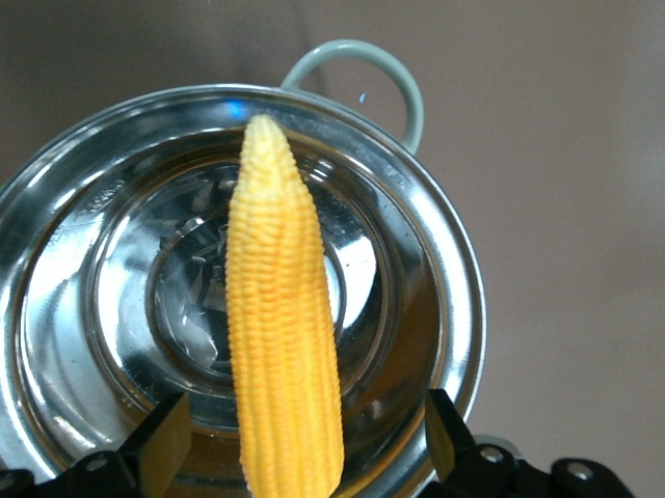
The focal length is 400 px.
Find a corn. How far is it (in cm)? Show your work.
Pixel: (277, 305)
Edge pixels: (228, 312), (328, 303)
Span in the image = sqrt((328 - 228)**2 + (312 - 303)**2) = 100 px
Real span ~ 4.4 cm
Depth = focal length * real span / span in the image = 400 * 4.4 / 100 = 17.6 cm
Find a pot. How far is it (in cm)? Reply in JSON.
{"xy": [114, 218], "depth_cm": 21.2}
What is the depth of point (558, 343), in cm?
37.4
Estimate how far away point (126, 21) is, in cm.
27.2
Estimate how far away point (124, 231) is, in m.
0.226
